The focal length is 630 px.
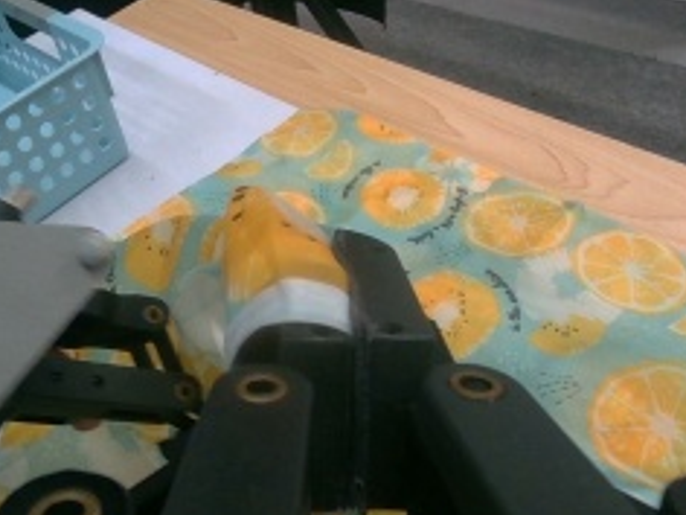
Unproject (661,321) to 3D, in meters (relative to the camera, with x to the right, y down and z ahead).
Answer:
(0.138, 0.028, 0.293)

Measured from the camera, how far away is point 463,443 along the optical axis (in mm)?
64

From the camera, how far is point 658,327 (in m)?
0.291

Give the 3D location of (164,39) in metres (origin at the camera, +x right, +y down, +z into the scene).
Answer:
(-0.157, -0.191, 0.537)

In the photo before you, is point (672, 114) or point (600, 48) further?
point (600, 48)

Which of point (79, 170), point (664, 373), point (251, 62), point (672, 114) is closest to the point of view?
point (664, 373)

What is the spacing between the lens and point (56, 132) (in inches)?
13.77

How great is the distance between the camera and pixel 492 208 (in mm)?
343

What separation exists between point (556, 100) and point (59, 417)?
4.645 ft

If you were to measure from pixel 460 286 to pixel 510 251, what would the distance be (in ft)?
0.106

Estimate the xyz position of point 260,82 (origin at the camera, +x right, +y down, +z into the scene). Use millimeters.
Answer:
(-64, -134, 479)

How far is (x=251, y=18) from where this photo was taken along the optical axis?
0.550 meters

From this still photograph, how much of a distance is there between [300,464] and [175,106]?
0.418 meters

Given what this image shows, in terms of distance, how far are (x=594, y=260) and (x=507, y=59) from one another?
1.331 metres

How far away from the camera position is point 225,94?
1.454 ft

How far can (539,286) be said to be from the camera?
311 millimetres

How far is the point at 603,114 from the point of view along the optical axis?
1.371m

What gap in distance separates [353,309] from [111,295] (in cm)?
9.3

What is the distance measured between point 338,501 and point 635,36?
1681mm

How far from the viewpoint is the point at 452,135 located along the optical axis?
0.419 meters

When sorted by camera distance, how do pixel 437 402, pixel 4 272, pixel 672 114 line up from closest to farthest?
pixel 437 402, pixel 4 272, pixel 672 114

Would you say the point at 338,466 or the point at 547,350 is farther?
the point at 547,350

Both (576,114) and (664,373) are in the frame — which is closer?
(664,373)
